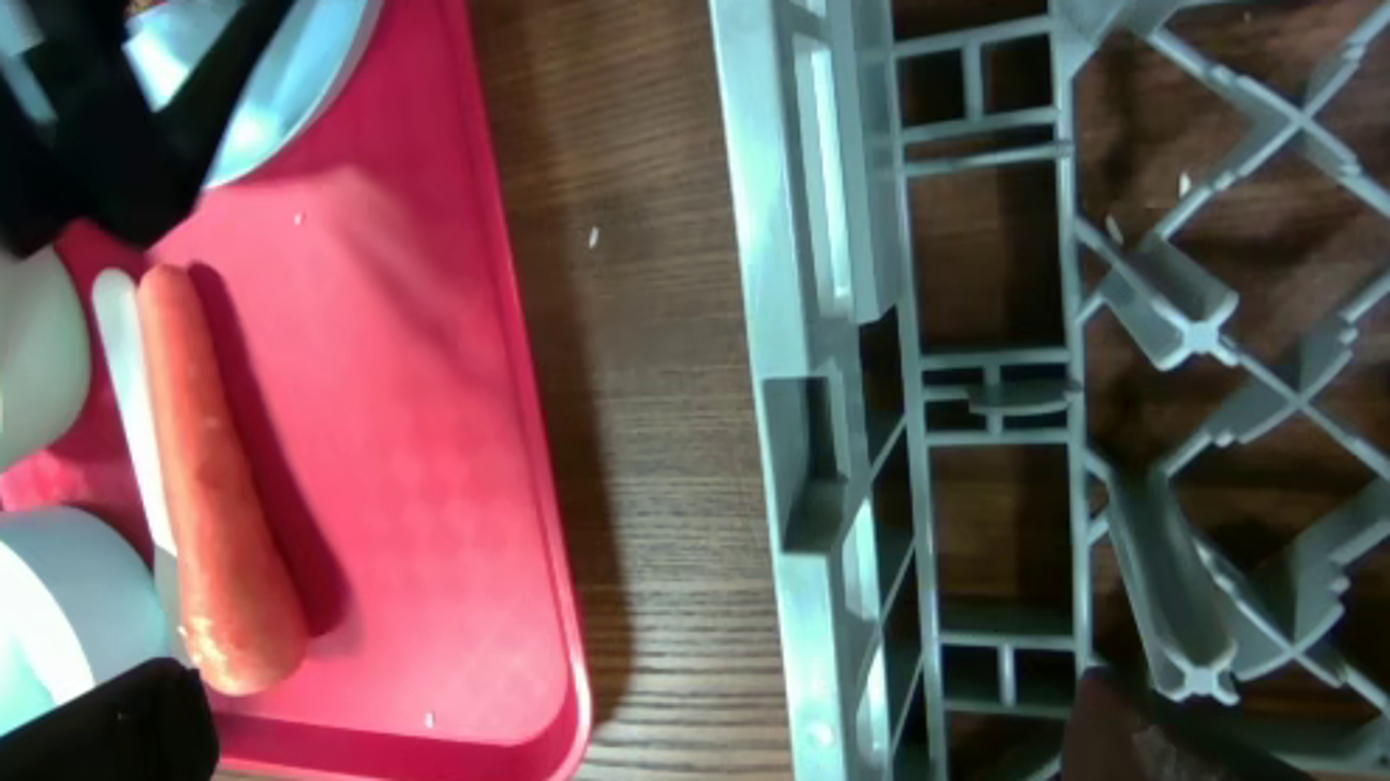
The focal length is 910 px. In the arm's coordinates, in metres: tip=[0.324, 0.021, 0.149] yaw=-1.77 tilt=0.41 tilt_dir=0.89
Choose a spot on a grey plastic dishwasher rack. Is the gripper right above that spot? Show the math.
Grey plastic dishwasher rack: pixel (852, 377)
Spot straight below the gripper: (757, 511)
Offset right in the image ≈ 0.010 m
Offset up in the image ≈ 0.017 m
Image right, in the arm's axes = (cos(yaw), sin(yaw)) = (cos(-1.77), sin(-1.77)) = (-0.198, -0.980)
Image up, in the arm's axes = (-sin(yaw), cos(yaw)) = (0.980, -0.198)
Move = offset right × image right + offset up × image up = 0.010 × (-0.198, -0.980) + 0.017 × (0.980, -0.198) = (0.015, -0.013) m
New position = tip + move = (0.324, 0.021) + (0.015, -0.013) = (0.339, 0.008) m
Distance to move = √(0.015² + (-0.013)²) = 0.01985 m
Lined up (within 0.02 m)? 0.01985 < 0.02, so yes
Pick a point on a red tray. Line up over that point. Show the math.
Red tray: pixel (346, 251)
Spot straight below the gripper: (757, 511)
Offset right in the image ≈ -0.159 m
Offset up in the image ≈ 0.025 m
Image right, in the arm's axes = (cos(yaw), sin(yaw)) = (cos(-1.77), sin(-1.77)) = (-0.198, -0.980)
Image up, in the arm's axes = (-sin(yaw), cos(yaw)) = (0.980, -0.198)
Move = offset right × image right + offset up × image up = -0.159 × (-0.198, -0.980) + 0.025 × (0.980, -0.198) = (0.056, 0.151) m
New position = tip + move = (0.324, 0.021) + (0.056, 0.151) = (0.380, 0.172) m
Distance to move = √(0.056² + 0.151²) = 0.161 m
Lined up before the move (within 0.02 m)? 0.161 ≥ 0.02, so no
